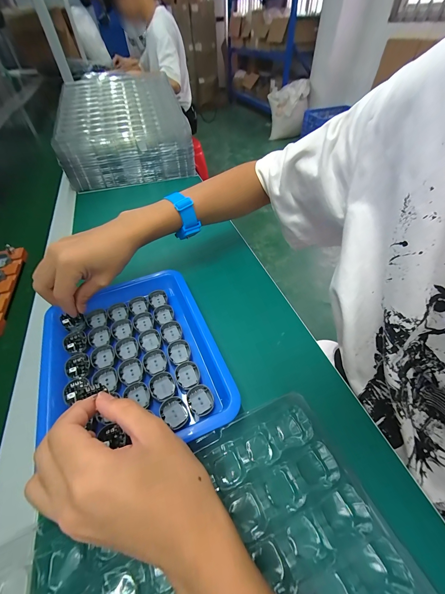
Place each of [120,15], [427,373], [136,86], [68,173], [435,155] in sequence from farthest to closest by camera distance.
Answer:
[120,15] → [136,86] → [68,173] → [427,373] → [435,155]

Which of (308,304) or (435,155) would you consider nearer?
(435,155)

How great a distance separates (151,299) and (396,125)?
1.020 feet

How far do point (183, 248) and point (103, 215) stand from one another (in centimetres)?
32.6

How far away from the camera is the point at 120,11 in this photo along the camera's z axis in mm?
1748

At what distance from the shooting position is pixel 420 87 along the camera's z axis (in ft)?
0.589

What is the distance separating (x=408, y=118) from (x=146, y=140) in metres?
0.510

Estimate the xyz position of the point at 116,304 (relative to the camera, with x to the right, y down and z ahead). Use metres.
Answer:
(-0.141, 0.010, 0.318)

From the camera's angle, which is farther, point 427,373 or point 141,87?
point 141,87

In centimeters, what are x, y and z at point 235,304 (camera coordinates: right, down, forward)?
(2.0, 1.2, 36.3)

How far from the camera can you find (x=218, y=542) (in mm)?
129

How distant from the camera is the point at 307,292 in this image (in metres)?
1.334

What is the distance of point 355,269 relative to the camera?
261 mm

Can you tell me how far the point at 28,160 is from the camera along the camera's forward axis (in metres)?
1.242

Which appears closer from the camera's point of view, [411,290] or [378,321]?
[411,290]

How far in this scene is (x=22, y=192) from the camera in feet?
4.205

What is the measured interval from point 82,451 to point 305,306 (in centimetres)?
127.8

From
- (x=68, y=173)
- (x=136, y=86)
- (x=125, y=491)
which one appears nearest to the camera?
(x=125, y=491)

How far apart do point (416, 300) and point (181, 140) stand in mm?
575

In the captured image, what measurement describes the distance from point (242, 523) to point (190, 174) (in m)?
0.666

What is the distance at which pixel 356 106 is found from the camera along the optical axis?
236mm

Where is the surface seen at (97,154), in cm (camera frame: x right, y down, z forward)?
(-27.3, -31.2, 52.4)

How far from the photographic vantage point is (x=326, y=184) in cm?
27.0
